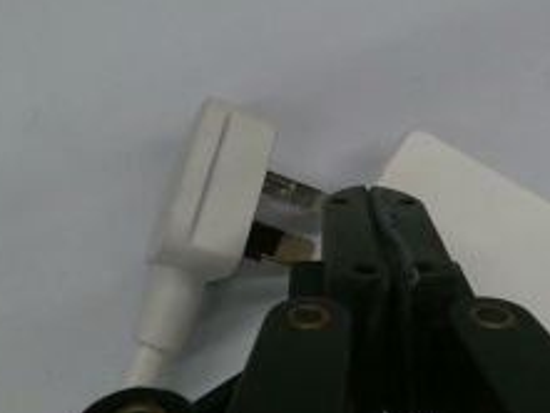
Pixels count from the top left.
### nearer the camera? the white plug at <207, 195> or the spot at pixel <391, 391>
The spot at pixel <391, 391>

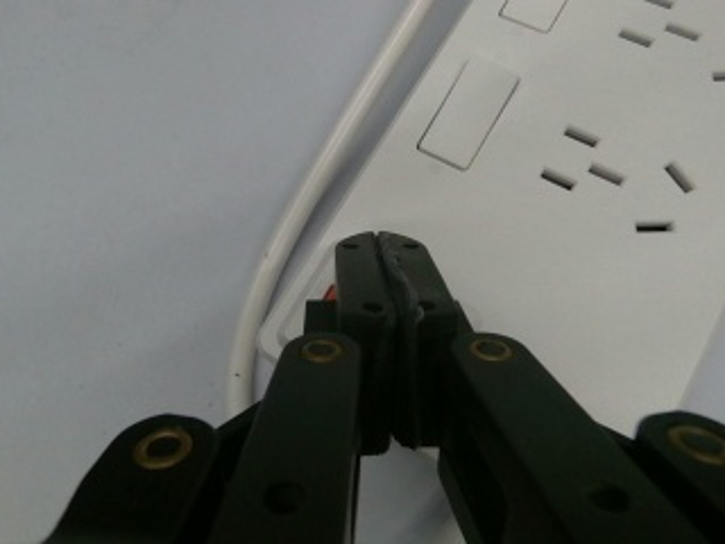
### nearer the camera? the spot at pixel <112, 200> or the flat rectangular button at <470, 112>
The flat rectangular button at <470, 112>

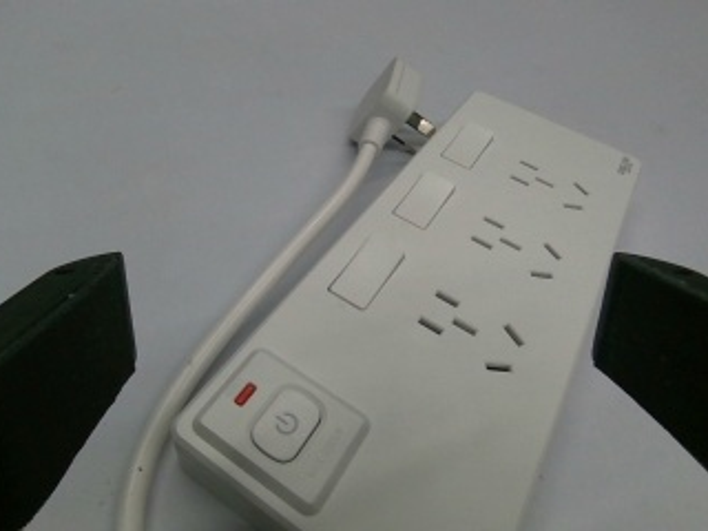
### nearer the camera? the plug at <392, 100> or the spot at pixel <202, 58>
The plug at <392, 100>

